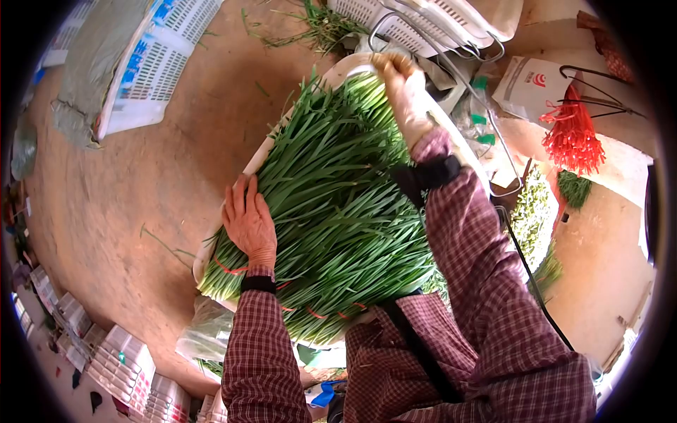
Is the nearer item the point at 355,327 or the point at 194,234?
the point at 355,327

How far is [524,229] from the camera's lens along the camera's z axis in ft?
1.425

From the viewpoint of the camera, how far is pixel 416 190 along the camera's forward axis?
28.7 cm

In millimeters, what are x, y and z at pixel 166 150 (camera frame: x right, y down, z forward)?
(-664, -253, 648)

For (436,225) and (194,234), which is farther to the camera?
(194,234)

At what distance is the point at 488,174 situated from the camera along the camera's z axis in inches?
33.19

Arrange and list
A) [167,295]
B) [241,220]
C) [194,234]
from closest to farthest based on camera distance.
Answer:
1. [241,220]
2. [194,234]
3. [167,295]

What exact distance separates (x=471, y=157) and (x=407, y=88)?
0.271 meters

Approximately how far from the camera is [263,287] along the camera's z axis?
1.108ft

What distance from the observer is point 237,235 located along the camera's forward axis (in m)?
0.358

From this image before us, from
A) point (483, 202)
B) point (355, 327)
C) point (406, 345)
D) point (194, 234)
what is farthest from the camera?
point (194, 234)

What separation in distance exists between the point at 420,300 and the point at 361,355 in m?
0.206

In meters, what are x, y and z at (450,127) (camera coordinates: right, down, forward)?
(0.248, -0.180, 0.378)

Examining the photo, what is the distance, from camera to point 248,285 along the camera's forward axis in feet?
1.113

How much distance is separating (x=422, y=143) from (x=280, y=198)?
0.246m

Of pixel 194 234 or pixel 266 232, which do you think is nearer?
pixel 266 232

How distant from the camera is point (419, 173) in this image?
0.275 meters

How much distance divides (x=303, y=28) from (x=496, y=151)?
0.859 meters

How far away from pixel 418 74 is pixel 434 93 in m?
0.448

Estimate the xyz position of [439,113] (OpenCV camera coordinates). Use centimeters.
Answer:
(21.5, -20.2, 36.3)

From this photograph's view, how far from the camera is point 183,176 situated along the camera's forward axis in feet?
2.265

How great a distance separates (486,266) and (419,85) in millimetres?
255

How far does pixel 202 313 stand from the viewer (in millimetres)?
718
